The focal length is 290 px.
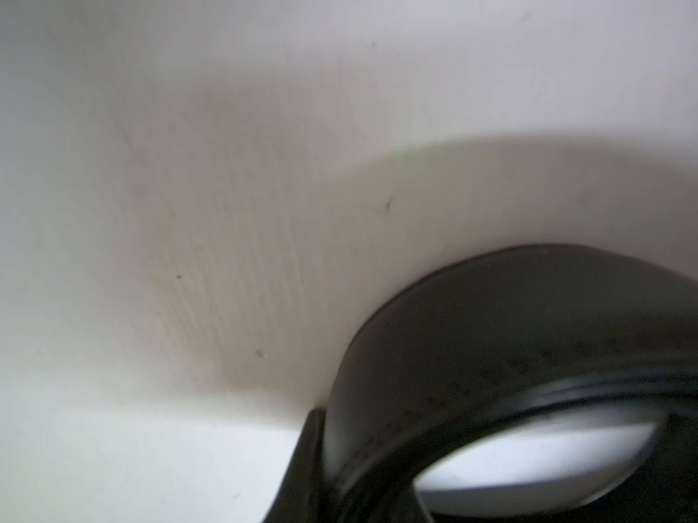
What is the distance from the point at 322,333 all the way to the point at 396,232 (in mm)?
33

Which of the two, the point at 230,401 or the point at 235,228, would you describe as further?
the point at 230,401

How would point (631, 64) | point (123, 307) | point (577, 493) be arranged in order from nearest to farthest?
point (631, 64) < point (123, 307) < point (577, 493)

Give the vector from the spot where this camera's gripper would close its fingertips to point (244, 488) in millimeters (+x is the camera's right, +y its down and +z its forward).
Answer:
(-39, 30, 14)

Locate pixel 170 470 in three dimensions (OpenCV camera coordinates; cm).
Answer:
(-6.5, 7.1, 10.6)

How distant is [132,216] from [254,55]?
1.72 inches

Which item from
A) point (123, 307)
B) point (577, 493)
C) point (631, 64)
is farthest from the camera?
point (577, 493)

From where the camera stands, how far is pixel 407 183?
6.2cm

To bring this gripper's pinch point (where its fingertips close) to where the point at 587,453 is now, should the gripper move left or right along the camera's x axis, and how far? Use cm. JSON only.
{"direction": "right", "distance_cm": 8.1}

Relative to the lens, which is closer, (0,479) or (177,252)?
(177,252)

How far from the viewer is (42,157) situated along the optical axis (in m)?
0.06

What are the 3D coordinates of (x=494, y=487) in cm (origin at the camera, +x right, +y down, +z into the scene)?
(5.2, 7.6, 10.6)

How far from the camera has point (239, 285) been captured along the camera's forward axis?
0.07 m

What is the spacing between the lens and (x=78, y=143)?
0.199ft

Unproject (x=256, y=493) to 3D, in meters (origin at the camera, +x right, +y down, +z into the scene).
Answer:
(-0.035, 0.083, 0.111)

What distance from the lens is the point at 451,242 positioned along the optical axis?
0.223ft

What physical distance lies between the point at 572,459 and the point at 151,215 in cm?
14.5

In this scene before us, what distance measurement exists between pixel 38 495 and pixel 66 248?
0.11 m

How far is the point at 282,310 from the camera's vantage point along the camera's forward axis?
77 millimetres

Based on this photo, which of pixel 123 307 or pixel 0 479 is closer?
pixel 123 307

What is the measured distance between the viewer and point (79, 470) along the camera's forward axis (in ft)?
0.35

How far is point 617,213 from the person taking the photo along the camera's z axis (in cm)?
6.3

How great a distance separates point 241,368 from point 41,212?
0.06 meters

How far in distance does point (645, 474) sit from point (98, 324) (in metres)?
0.18

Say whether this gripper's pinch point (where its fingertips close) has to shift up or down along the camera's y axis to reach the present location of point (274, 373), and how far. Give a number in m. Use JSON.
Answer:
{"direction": "up", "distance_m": 0.019}

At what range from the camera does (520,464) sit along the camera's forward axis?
0.10 metres

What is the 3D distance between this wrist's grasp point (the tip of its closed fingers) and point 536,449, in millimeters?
64
